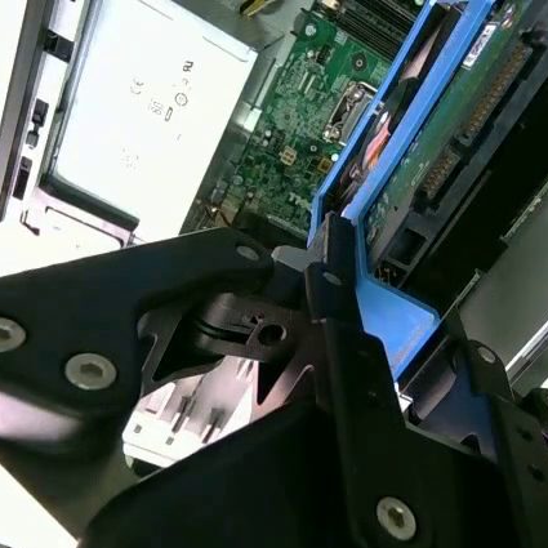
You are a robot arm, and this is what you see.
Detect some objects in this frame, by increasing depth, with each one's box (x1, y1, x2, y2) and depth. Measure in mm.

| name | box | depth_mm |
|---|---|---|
| green circuit board | [365, 0, 533, 246] | 115 |
| green circuit board | [223, 13, 389, 237] | 395 |

